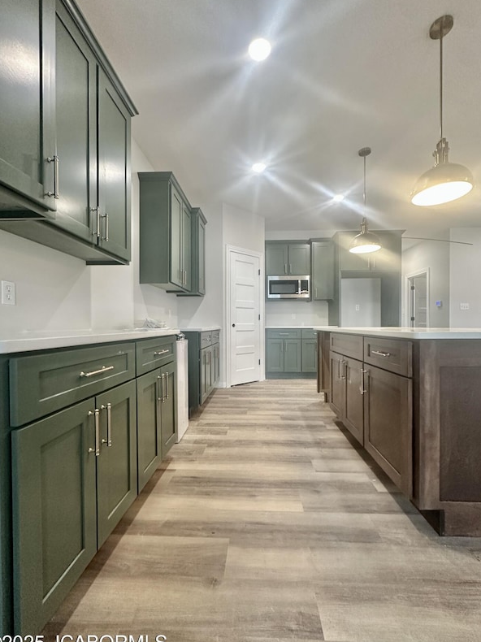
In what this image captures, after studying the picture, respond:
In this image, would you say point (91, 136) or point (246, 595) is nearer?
point (246, 595)

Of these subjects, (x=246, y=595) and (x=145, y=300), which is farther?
(x=145, y=300)

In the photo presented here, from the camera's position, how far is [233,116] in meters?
2.65

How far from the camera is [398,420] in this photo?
1.46 m

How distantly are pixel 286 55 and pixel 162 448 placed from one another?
2759 millimetres

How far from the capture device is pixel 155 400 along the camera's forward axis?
1.75m

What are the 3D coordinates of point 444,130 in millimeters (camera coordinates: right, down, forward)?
(1995, -1853, 2861)

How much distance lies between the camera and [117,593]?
1.04 m

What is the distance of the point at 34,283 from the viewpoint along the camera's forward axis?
156 centimetres

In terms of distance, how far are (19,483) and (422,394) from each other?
59.2 inches

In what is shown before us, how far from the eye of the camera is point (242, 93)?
2392 millimetres

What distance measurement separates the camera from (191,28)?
1.88m

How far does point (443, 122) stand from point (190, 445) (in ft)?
12.2

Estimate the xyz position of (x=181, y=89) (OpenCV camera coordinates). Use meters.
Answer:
(-0.46, -1.82, 2.36)

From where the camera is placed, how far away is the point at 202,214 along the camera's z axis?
419 centimetres

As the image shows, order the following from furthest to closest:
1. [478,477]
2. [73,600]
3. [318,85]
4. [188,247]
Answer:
[188,247]
[318,85]
[478,477]
[73,600]

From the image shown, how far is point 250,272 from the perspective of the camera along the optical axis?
16.2 feet

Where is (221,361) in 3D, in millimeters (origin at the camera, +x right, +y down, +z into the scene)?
(-289, 623, 4464)

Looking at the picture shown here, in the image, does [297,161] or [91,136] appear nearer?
[91,136]

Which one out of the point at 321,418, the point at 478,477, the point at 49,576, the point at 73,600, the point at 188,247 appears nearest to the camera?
the point at 49,576

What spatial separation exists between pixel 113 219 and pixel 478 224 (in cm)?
662

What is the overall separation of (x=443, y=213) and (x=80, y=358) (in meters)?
5.93

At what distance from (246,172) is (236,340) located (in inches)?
93.4
